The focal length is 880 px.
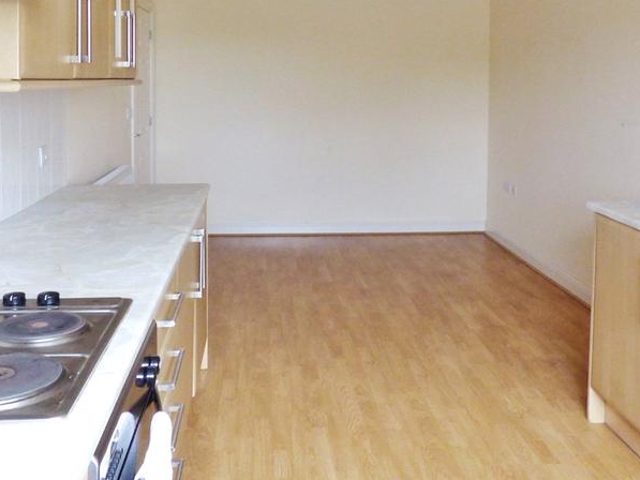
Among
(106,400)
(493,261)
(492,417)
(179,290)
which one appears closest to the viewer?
(106,400)

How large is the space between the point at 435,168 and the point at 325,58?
141 cm

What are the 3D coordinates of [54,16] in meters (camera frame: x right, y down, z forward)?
(-0.76, -0.63, 2.46)

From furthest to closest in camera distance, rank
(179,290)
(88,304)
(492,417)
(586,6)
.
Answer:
(586,6)
(492,417)
(179,290)
(88,304)

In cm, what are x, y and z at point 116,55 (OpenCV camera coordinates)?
(-80, -73, 342)

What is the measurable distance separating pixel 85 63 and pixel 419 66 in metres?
5.35

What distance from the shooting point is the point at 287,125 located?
7.84 metres

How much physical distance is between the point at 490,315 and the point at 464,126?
3.06 meters

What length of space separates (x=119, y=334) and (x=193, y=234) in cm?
150

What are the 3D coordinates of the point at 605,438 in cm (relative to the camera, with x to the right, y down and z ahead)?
(110, 76, 345)

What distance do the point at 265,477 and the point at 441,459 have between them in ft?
2.15

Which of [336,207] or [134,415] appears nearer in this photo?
[134,415]

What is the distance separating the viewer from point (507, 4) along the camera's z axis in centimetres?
714

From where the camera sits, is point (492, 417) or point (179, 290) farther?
point (492, 417)

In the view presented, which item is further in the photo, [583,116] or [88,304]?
[583,116]

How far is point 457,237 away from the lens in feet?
25.8

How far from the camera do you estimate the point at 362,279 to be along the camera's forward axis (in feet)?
20.5

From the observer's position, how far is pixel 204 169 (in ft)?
25.9

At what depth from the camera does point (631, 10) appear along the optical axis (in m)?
4.74

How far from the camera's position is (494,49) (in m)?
7.63

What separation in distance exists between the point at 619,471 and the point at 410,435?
78 cm

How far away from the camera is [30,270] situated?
7.64ft

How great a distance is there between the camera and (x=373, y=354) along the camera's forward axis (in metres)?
4.53
